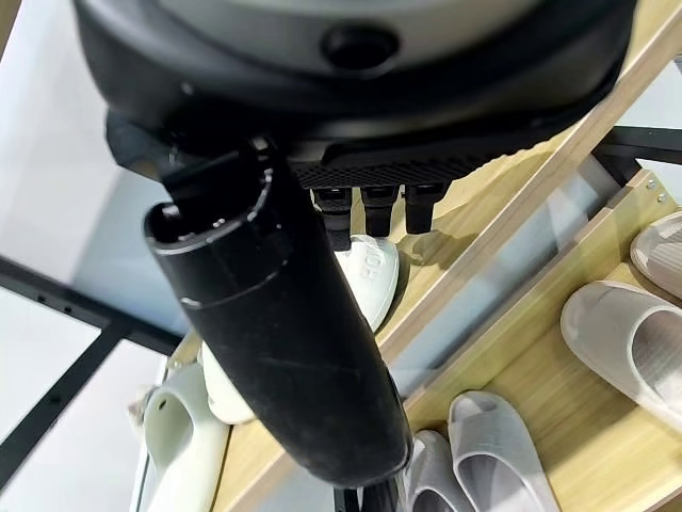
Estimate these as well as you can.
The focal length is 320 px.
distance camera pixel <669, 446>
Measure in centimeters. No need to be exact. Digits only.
31

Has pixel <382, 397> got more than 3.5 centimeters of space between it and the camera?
yes

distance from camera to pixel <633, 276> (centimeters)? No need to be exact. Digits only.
40

